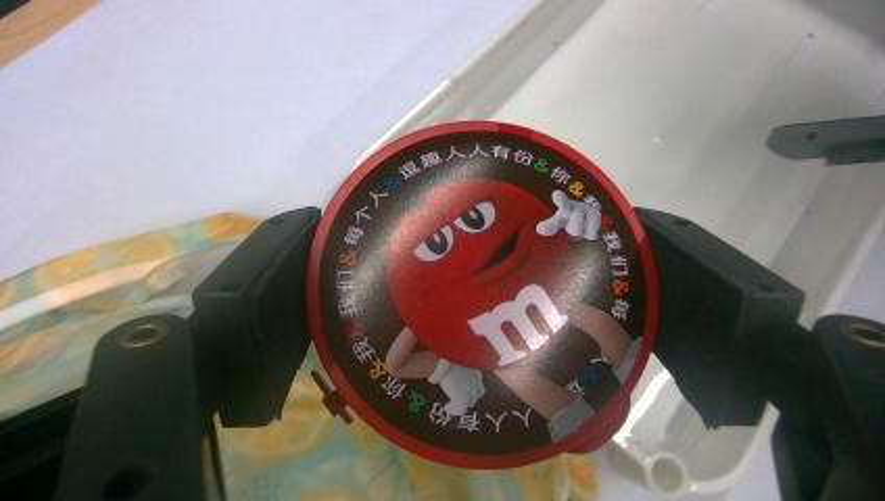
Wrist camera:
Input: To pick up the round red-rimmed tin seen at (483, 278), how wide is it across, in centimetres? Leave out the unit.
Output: 6.7
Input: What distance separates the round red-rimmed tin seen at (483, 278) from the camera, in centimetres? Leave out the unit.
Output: 8.7
